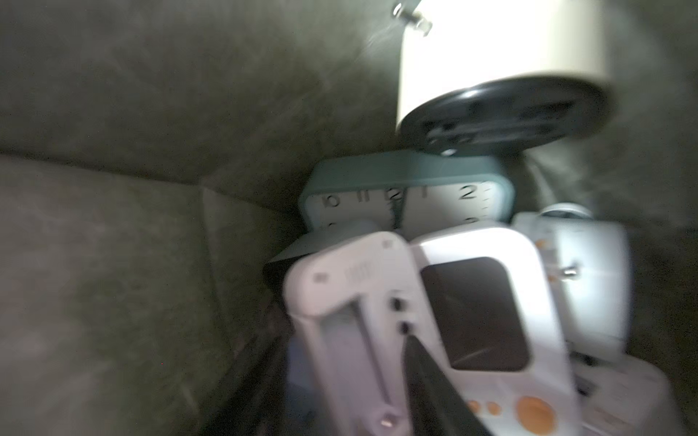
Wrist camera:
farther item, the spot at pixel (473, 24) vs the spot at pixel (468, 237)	The spot at pixel (468, 237)
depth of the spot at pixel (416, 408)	8.2 centimetres
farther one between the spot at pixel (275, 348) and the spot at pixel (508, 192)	The spot at pixel (508, 192)
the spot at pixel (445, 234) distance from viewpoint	12.4 centimetres
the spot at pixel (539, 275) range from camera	10.6 centimetres
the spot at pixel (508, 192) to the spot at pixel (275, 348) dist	15.5 centimetres
